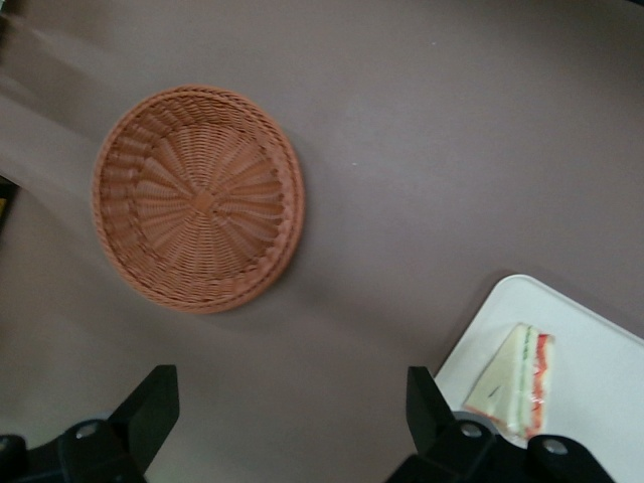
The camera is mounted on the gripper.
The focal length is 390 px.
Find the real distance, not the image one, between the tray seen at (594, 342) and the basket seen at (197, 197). approx 22.1 inches
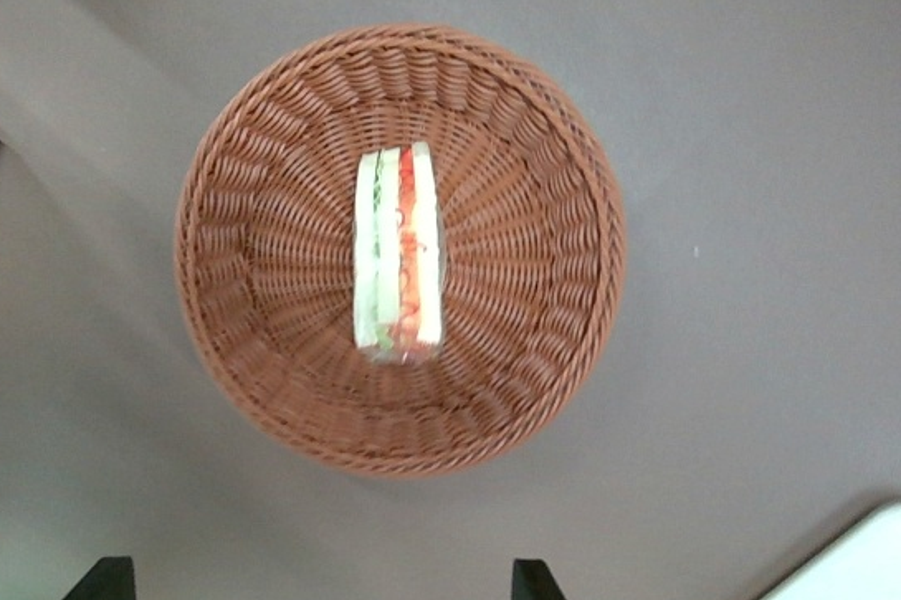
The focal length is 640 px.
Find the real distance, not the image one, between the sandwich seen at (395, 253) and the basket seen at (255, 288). approx 5.6 inches
